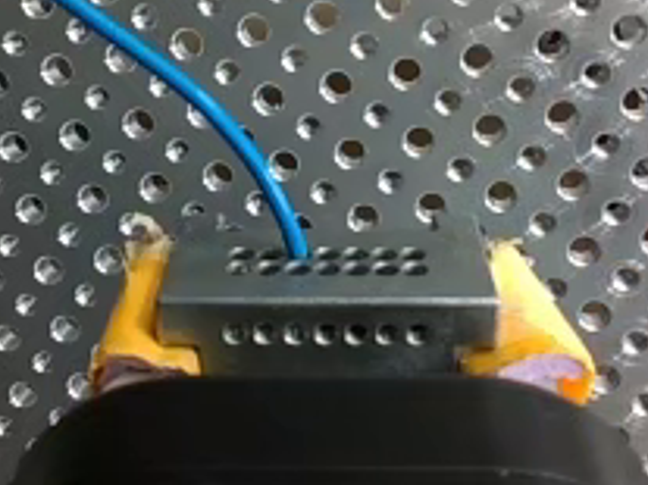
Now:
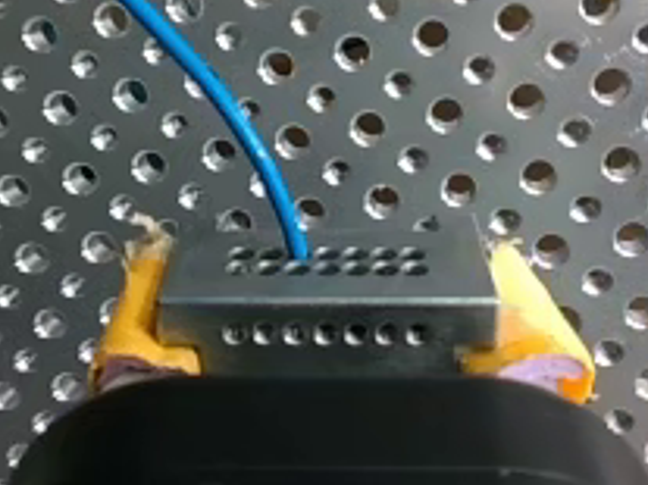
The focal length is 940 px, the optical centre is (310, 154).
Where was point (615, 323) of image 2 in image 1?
hidden
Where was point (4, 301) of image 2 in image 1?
out of view
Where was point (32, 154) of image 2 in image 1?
out of view
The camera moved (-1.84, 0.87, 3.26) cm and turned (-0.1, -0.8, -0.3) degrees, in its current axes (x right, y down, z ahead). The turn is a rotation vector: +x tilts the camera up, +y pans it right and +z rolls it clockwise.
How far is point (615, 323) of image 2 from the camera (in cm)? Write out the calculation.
In image 1: hidden, so can't triangulate
Depth ≈ 24.4 cm
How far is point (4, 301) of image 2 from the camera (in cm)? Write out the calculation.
In image 1: out of view, so can't triangulate
Depth ≈ 27.0 cm
